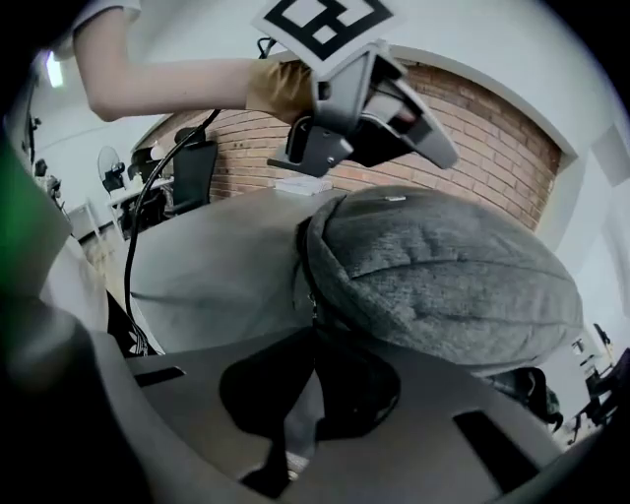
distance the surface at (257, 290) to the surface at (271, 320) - 42mm
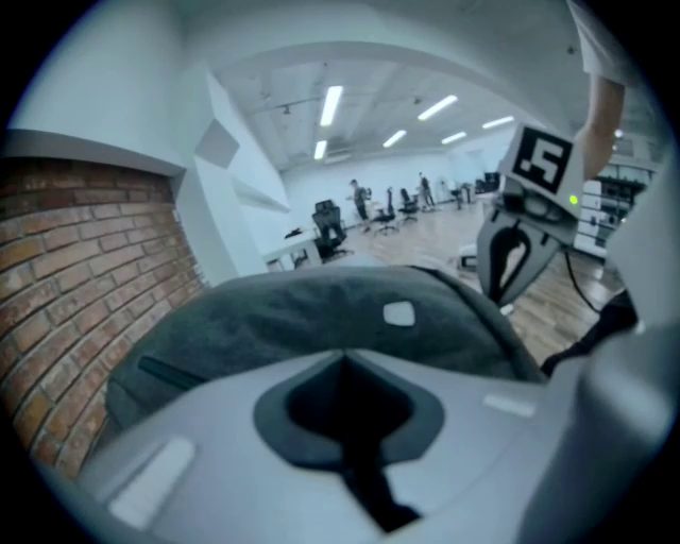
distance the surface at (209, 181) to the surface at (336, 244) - 2336mm
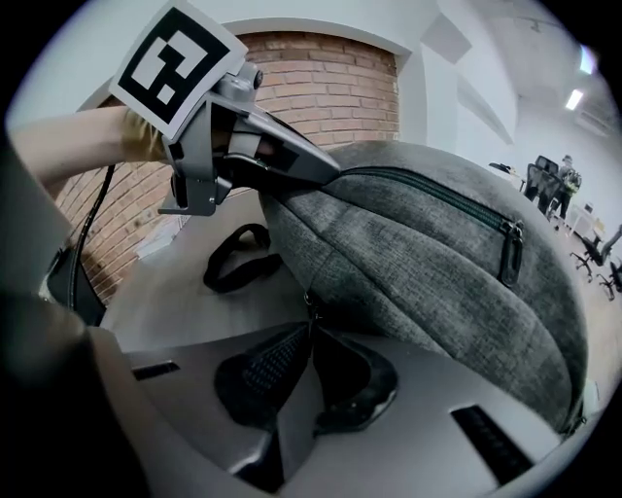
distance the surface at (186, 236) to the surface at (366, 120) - 955mm
